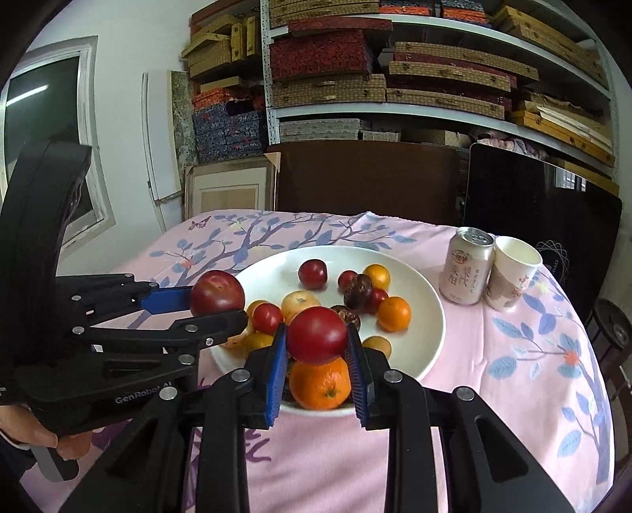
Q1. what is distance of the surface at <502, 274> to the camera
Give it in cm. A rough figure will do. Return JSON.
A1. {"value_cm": 24}

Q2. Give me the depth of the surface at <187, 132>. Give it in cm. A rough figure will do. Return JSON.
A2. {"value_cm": 121}

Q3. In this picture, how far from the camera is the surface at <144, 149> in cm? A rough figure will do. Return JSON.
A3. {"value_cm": 98}

